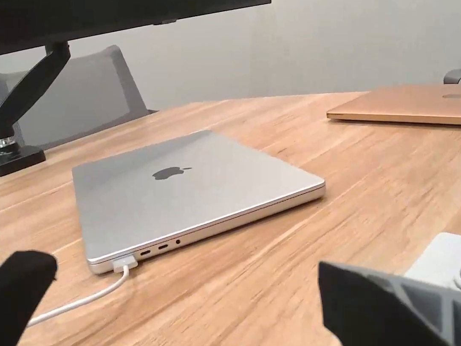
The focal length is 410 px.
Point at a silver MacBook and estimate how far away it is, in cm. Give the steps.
Position in the image: (148, 201)
Edges: (80, 222), (281, 161)
Span in the image = √((281 − 80)² + (222 − 161)²) = 210 px
Actual span ≈ 21.7 cm
Depth = focal length × actual span / span in the image = 410 × 21.7 / 210 = 42.4 cm
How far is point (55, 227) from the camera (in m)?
0.446
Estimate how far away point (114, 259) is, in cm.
32.1
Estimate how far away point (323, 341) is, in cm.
21.1
